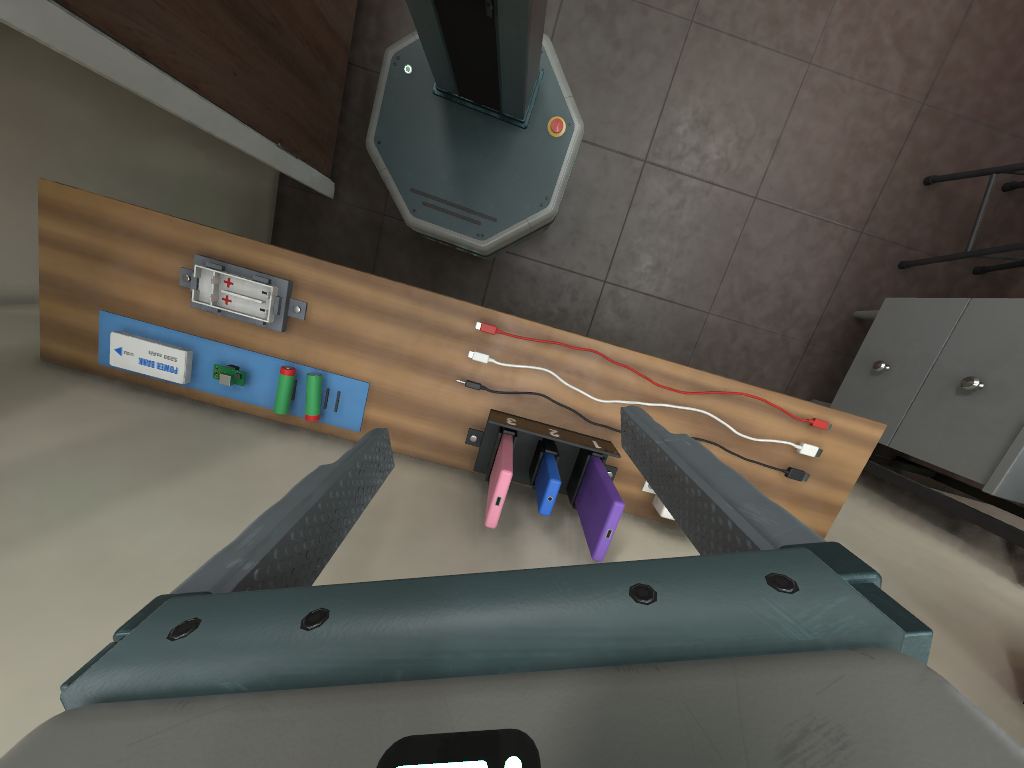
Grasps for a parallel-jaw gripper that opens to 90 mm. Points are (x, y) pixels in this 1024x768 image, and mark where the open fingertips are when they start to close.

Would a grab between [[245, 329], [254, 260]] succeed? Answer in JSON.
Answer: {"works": true}

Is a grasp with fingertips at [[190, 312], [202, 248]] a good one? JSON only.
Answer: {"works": false, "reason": "off_balance"}

